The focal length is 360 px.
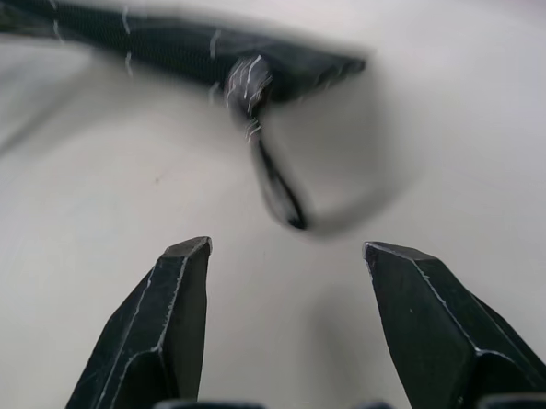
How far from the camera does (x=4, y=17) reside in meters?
0.187

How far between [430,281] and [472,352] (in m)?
0.015

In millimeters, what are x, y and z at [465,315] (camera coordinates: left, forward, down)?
(-34, 64, 20)

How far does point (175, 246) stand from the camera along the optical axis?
0.085 meters

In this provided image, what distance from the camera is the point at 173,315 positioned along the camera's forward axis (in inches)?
2.49

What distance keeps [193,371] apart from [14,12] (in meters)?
0.212

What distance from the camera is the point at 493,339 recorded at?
6.1cm

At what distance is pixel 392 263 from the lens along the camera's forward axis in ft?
0.286

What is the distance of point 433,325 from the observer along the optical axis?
0.225 ft

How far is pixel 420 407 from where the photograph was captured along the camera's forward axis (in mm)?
73

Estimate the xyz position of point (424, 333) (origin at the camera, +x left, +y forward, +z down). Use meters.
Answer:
(-0.030, 0.071, 0.025)

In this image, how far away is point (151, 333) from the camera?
0.059 m

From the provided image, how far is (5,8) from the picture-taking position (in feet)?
0.600

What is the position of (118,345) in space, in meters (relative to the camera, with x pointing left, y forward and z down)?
(0.026, 0.058, 0.023)
